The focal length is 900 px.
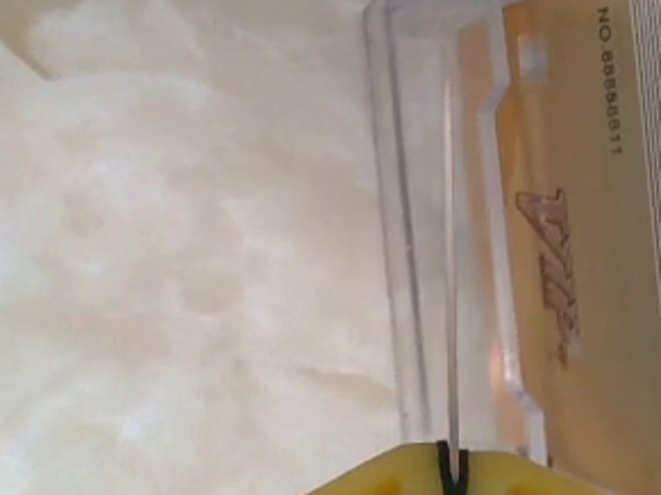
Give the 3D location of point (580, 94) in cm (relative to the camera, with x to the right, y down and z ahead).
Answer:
(4.3, -2.6, 14.8)

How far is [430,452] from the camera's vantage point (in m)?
0.089

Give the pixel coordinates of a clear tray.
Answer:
[410,198]

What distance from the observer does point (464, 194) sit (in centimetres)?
19.3

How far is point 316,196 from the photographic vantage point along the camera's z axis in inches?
7.58

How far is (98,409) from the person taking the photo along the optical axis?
0.637ft

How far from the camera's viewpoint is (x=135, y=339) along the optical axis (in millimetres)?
193

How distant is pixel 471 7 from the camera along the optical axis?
0.191 meters

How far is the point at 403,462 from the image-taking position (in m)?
0.088

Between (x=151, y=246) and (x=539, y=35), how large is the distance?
0.091 meters

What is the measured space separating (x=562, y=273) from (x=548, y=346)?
15 millimetres

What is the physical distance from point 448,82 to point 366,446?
8.0 centimetres

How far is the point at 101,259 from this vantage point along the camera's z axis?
0.192m

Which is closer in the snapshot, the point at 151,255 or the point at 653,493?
the point at 653,493

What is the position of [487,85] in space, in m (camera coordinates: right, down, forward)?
(0.032, -0.033, 0.179)

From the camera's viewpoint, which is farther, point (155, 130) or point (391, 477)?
point (155, 130)

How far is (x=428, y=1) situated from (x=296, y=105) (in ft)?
0.120
